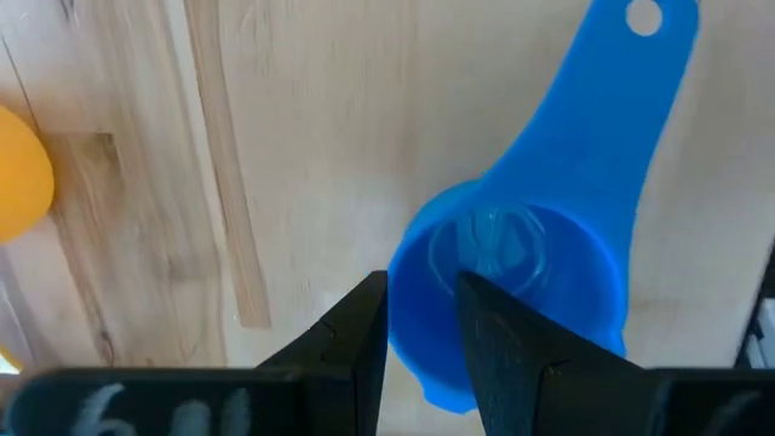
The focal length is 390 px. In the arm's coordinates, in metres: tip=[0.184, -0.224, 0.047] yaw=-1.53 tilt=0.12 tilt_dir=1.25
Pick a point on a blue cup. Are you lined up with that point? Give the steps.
Blue cup: pixel (509, 262)
Going straight down, the gripper lands at: (428, 260)
Gap right in the image ≈ 0.028 m
Gap up in the image ≈ -0.003 m
Image right, in the arm's axes = (cos(yaw), sin(yaw)) = (cos(-1.53), sin(-1.53)) = (0.041, -0.999)
Image up, in the arm's axes = (-sin(yaw), cos(yaw)) = (0.999, 0.041)
Move = gap right × image right + gap up × image up = 0.028 × (0.041, -0.999) + (-0.003) × (0.999, 0.041) = (-0.002, -0.028) m
Goal = tip + move = (0.184, -0.224) + (-0.002, -0.028) = (0.182, -0.252) m
Length of the move = √((-0.002)² + (-0.028)²) = 0.028 m
Lined up (within 0.02 m)? 0.028 ≥ 0.02, so no
